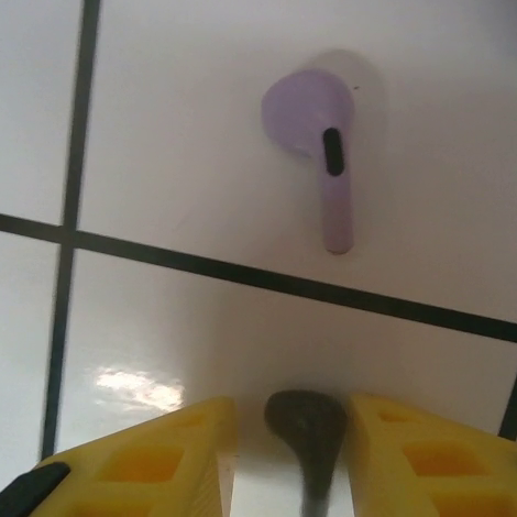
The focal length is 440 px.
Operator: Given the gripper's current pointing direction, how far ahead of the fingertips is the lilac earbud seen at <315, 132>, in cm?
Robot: 1.0 cm
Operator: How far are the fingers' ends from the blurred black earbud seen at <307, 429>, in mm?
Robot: 5 mm
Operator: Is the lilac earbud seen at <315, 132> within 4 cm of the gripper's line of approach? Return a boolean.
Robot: false
